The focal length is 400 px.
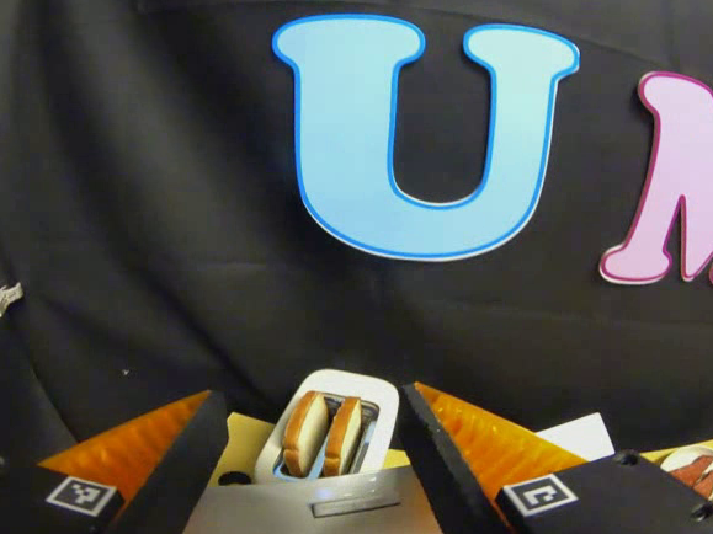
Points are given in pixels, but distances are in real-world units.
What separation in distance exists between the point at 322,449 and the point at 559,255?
36.9 centimetres

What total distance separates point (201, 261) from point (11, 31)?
1.696 feet

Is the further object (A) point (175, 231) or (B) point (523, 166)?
(A) point (175, 231)

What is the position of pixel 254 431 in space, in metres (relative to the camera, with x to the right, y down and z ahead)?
(-0.154, 0.302, 0.565)

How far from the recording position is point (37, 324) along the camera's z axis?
20.13 inches

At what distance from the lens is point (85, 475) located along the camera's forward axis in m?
0.077

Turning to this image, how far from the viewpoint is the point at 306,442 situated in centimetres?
36.9

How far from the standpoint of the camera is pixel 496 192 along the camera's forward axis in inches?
16.20

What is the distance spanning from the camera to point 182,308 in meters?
0.527

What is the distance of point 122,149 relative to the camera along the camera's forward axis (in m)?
0.417

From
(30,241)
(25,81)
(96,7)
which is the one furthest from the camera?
(30,241)

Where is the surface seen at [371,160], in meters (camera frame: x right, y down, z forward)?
(0.018, -0.132, 0.418)

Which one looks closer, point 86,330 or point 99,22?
point 99,22

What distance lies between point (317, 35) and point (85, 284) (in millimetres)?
523

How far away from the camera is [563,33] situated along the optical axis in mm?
313

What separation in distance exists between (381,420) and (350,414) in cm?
7.5

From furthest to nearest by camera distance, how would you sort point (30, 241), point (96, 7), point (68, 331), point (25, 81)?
point (68, 331), point (30, 241), point (25, 81), point (96, 7)

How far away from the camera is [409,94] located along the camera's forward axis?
0.381 metres

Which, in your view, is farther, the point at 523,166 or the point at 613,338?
the point at 613,338

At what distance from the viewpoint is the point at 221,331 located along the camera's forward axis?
1.764ft

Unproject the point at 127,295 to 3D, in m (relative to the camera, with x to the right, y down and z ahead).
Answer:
(-0.343, 0.057, 0.522)

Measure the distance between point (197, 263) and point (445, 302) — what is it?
32.3 centimetres

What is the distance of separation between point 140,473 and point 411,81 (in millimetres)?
427
